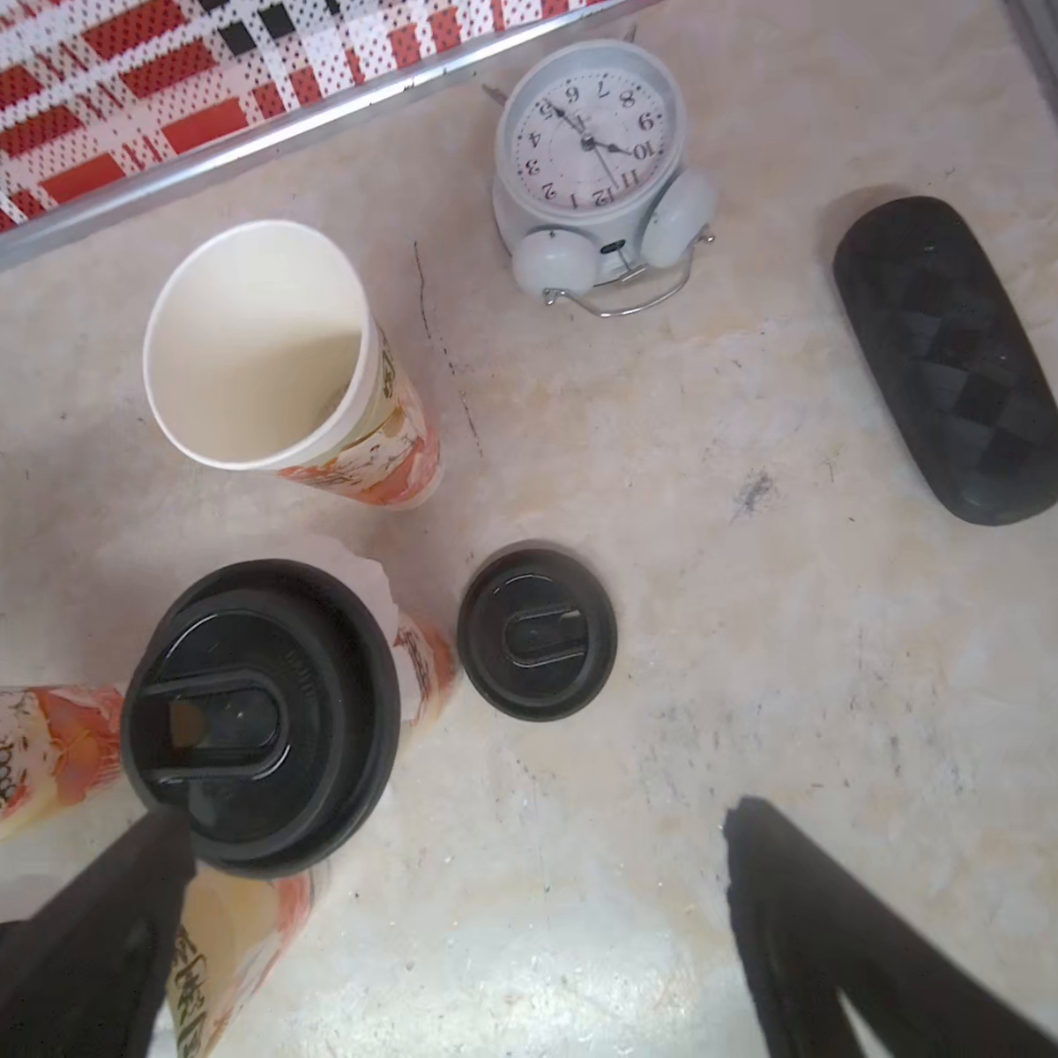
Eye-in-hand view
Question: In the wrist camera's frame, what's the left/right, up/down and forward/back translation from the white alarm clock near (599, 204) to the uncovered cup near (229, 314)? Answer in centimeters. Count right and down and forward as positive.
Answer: (-17.1, 8.5, -8.9)

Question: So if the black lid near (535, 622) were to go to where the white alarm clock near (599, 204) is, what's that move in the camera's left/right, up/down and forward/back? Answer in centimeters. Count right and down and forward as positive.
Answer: (3.5, -21.5, -0.4)

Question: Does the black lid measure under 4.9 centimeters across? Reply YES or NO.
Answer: NO

